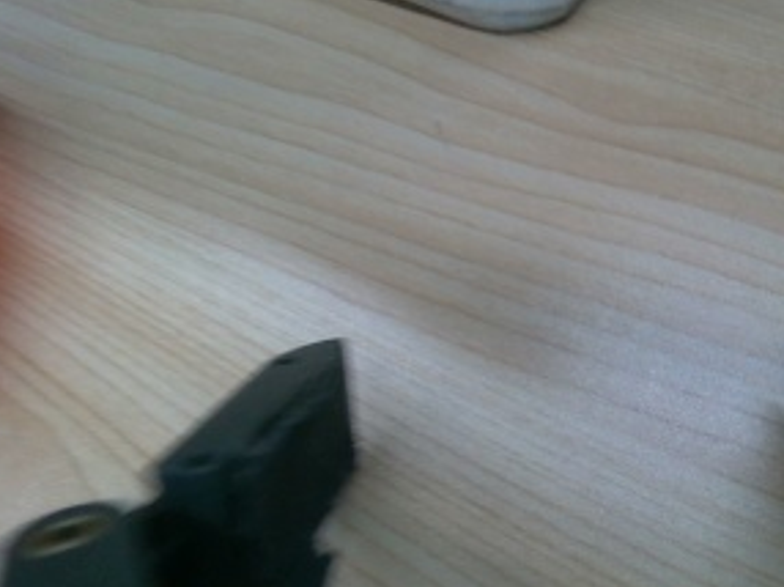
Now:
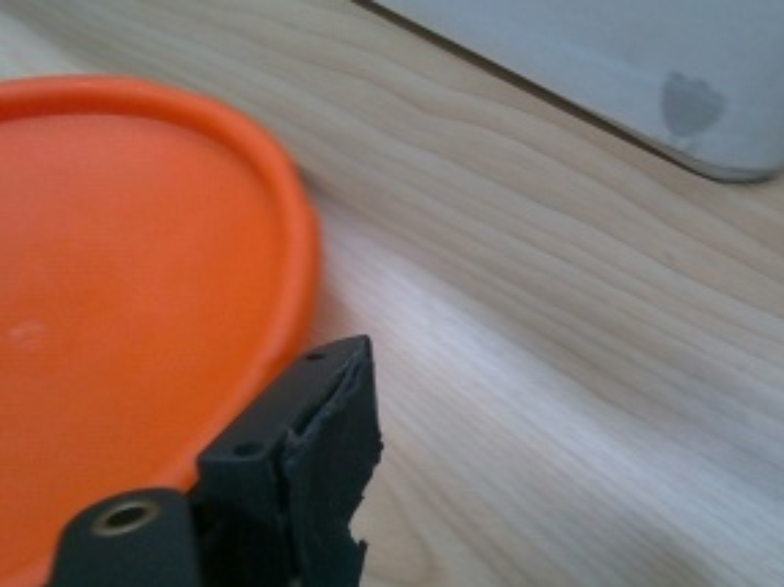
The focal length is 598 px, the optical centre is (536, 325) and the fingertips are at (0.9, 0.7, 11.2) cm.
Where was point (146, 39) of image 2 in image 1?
out of view
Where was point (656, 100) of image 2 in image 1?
out of view
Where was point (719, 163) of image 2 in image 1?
[493, 8]
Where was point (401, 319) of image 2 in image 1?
[97, 245]
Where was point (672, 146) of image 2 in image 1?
out of view
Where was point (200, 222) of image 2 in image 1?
out of view
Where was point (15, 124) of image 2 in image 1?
out of view
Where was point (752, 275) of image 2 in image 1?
[538, 132]
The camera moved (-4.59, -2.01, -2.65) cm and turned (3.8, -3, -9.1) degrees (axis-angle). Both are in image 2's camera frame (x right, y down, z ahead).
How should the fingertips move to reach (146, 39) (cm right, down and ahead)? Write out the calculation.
In image 1: out of view, so can't triangulate
Estimated depth ≈ 21.2 cm
Right of the camera ≈ -14.0 cm
Down from the camera ≈ -10.3 cm
From the fingertips = (right, down, depth) − fingertips = (-14.0, -10.3, 21.2) − (0.9, 0.7, 11.2) = (-14.9, -11.0, 10.0) cm
Would closing now pinch that exact spot? no
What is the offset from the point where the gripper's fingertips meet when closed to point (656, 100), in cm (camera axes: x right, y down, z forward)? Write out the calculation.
In image 1: out of view, so can't triangulate
Estimated depth ≈ 17.2 cm
Right of the camera = (x − centre x) × depth / focal length = (656 − 536) × 17.2 / 598 = 3.5 cm
Down from the camera = (y − centre y) × depth / focal length = (100 − 325) × 17.2 / 598 = -6.5 cm
From the fingertips = (right, down, depth) − fingertips = (3.5, -6.5, 17.2) − (0.9, 0.7, 11.2) = (2.6, -7.2, 6.0) cm
Would closing now pinch that exact spot? no
